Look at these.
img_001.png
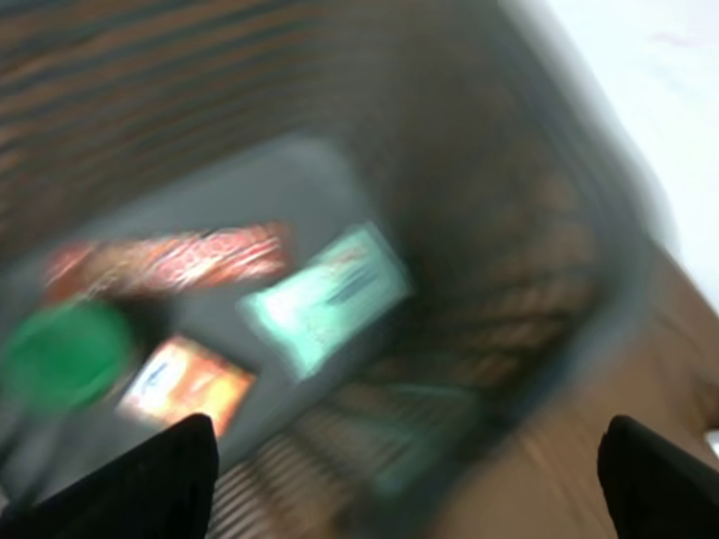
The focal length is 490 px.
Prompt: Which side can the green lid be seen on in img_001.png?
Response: left

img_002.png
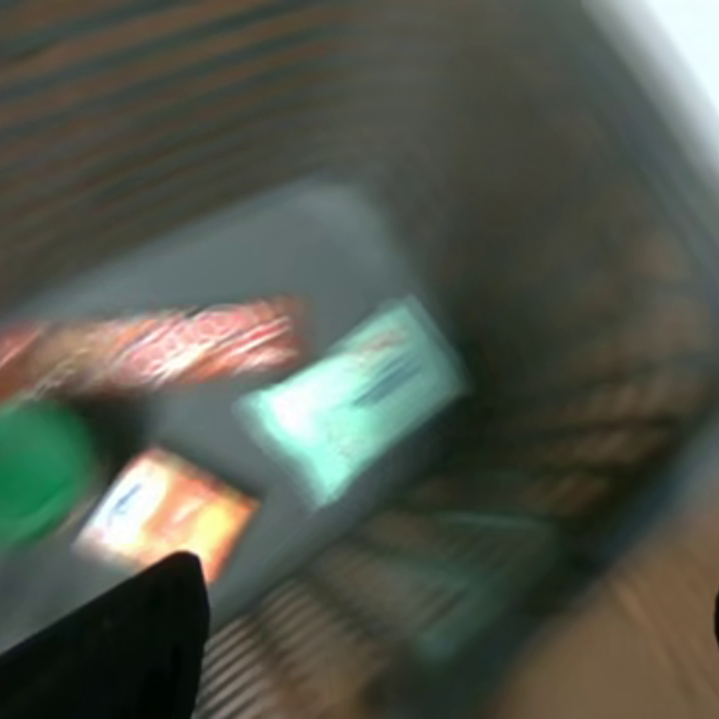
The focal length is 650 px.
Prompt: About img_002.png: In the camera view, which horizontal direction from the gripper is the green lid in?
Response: left

